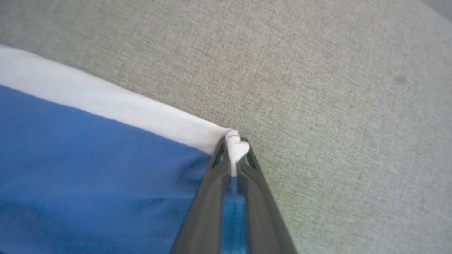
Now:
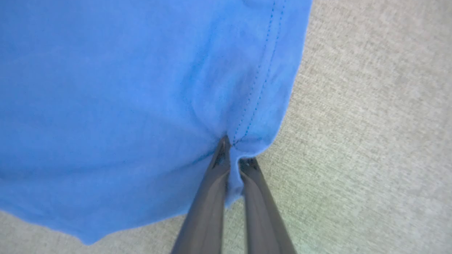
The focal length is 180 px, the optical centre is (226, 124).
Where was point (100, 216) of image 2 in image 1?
out of view
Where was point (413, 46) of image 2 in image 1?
[289, 140]
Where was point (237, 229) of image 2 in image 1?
out of view
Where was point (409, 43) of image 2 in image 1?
[285, 137]
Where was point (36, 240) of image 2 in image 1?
out of view
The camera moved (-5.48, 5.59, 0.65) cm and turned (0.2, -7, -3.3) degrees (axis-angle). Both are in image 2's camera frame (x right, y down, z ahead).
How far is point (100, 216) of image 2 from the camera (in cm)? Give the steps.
In image 1: out of view, so can't triangulate
Estimated depth ~ 10.2 cm
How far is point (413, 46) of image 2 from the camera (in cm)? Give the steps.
In image 1: (289, 140)
Lens distortion: too large to triangulate
Estimated depth ~ 9.5 cm
